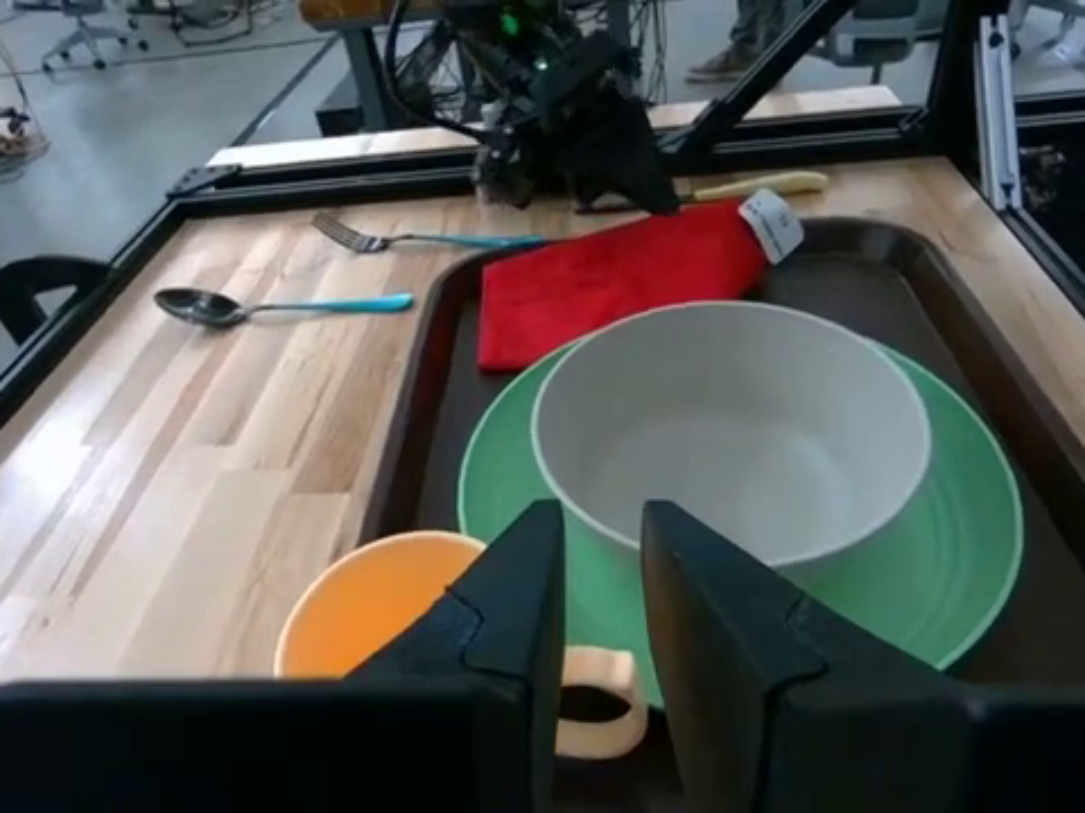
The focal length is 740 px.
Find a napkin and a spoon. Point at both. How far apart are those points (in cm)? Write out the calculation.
Napkin: at (679, 258), depth ≈ 53.4 cm
Spoon: at (206, 308), depth ≈ 56.6 cm
Offset across the image ≈ 36.2 cm
Depth offset = 56.6 - 53.4 = 3.2 cm
Distance = √(offset across the image² + depth offset²) = √(36.2² + 3.2²) = 36.3 cm
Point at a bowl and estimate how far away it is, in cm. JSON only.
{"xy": [724, 407], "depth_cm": 39.6}
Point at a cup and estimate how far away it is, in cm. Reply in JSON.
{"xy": [383, 586], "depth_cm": 26.6}
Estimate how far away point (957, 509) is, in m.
0.330
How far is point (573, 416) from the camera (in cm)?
35.3
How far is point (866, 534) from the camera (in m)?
0.266
